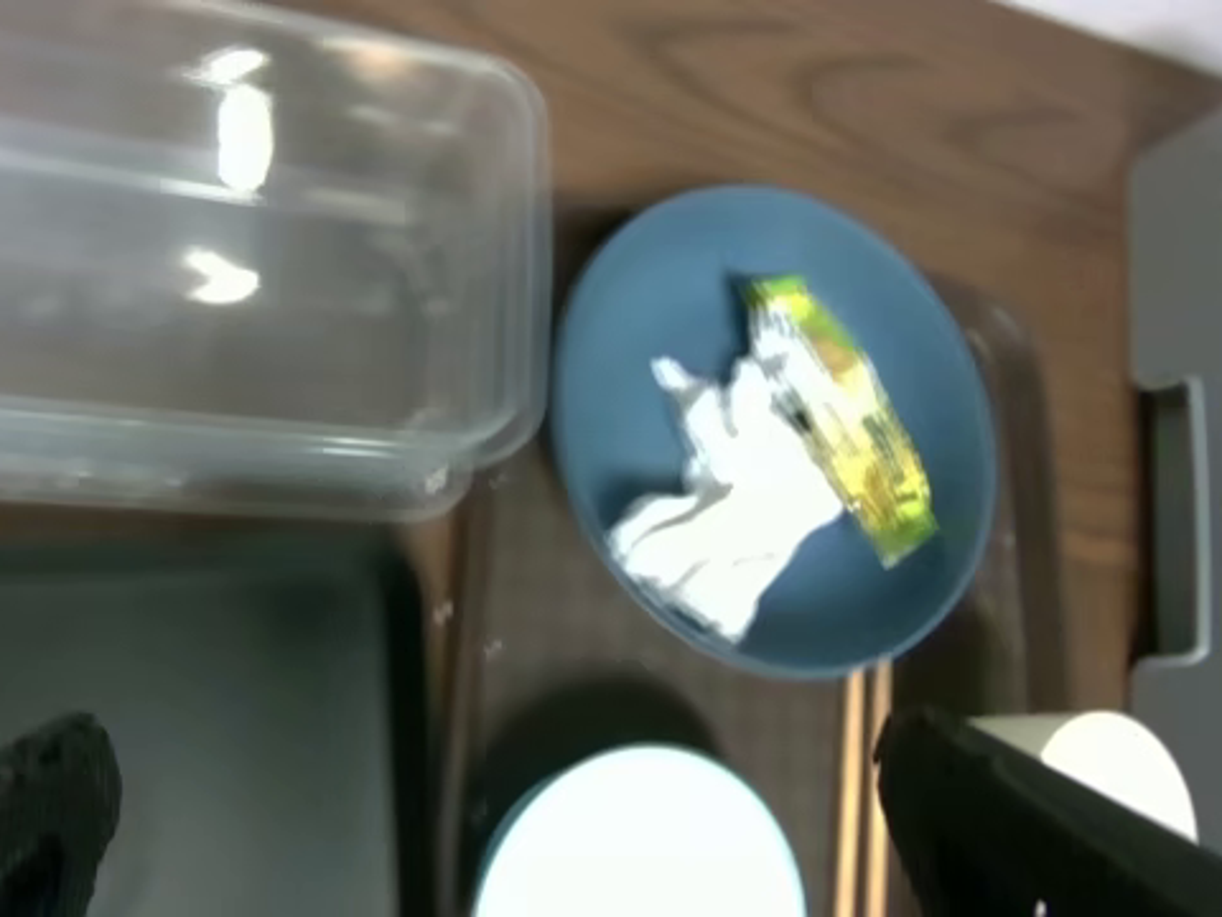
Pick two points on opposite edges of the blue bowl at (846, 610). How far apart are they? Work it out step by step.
Actual span: about 19.9 cm
Edge pixels: (617, 236), (931, 627)
Span in the image = sqrt((931 - 617)^2 + (627 - 236)^2) = 501 px
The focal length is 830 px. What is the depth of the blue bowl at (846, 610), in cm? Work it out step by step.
Distance = focal length * actual span / span in the image = 830 * 19.9 / 501 = 33.0 cm
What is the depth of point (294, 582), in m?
0.310
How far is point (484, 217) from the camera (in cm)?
27.4
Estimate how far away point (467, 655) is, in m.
0.323
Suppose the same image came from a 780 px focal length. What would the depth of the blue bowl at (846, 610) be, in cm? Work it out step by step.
Distance = focal length * actual span / span in the image = 780 * 19.9 / 501 = 31.0 cm
